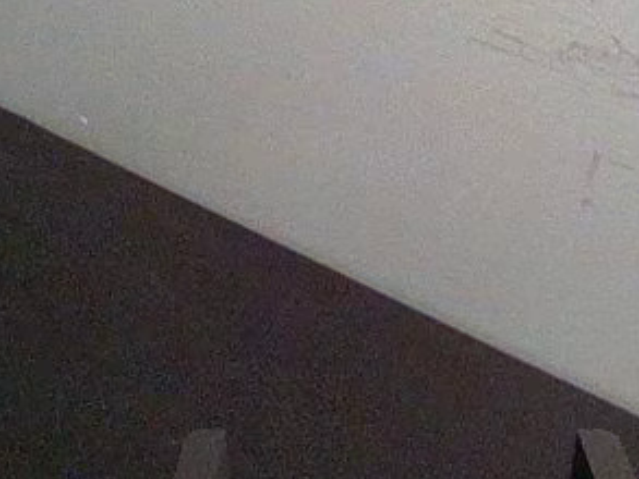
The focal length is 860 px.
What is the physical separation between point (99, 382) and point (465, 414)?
162mm

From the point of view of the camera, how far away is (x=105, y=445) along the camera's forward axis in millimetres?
314

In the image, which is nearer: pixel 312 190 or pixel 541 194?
pixel 541 194

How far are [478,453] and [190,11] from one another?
0.254m

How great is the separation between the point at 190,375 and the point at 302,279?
98mm

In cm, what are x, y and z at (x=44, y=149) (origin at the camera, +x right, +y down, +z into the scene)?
(-14.4, -4.8, 45.6)

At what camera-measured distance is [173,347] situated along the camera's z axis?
14.39 inches

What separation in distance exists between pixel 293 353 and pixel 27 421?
120mm

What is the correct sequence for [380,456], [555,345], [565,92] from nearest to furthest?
[380,456], [565,92], [555,345]

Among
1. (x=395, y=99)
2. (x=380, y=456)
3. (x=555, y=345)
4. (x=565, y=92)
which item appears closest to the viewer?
(x=380, y=456)

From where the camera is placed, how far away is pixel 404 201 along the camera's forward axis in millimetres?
436

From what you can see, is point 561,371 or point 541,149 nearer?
point 541,149

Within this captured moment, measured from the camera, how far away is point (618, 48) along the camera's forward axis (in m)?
0.371

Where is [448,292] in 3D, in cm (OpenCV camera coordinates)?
(6.8, 2.8, 45.0)

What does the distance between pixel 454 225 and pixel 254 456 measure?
0.536 feet

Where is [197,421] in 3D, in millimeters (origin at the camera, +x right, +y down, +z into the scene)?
(-47, 70, 337)

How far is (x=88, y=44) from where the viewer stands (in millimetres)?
458

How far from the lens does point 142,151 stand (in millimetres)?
474

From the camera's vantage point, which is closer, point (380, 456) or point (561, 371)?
point (380, 456)

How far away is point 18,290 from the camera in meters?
0.364

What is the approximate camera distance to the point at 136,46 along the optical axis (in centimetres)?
44.9

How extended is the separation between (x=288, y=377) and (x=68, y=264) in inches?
4.34

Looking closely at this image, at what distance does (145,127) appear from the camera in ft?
1.534
